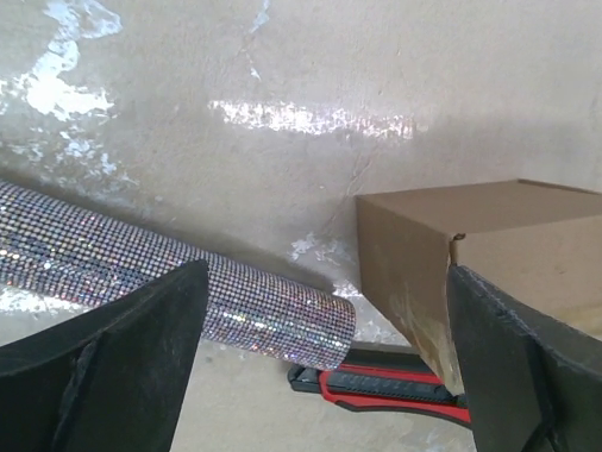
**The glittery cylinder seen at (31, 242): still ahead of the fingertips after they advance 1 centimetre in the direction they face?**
yes

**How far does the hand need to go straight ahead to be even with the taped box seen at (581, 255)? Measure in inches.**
about 1.0 inches

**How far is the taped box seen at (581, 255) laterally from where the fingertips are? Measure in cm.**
right: 10.1 centimetres

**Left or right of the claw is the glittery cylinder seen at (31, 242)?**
left

